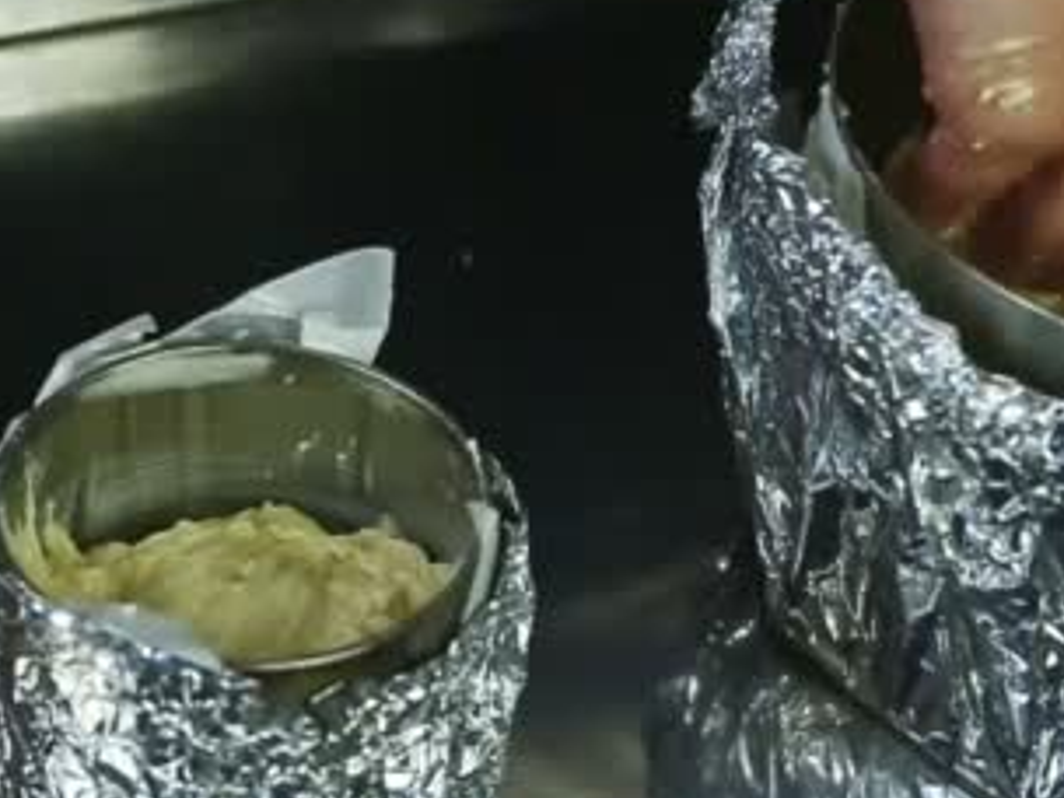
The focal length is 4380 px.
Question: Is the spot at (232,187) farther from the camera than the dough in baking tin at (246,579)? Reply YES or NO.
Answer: YES.

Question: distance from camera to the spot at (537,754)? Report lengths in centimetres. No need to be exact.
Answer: The spot at (537,754) sits 102 cm from the camera.

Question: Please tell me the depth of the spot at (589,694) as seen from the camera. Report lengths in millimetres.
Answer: The spot at (589,694) has a depth from the camera of 1032 mm.

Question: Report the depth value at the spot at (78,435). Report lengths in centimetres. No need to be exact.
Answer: Seen from the camera, the spot at (78,435) lies at a depth of 98 cm.

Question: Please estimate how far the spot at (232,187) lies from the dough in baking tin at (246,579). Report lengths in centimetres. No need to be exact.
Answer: The distance of the spot at (232,187) from the dough in baking tin at (246,579) is about 22 cm.

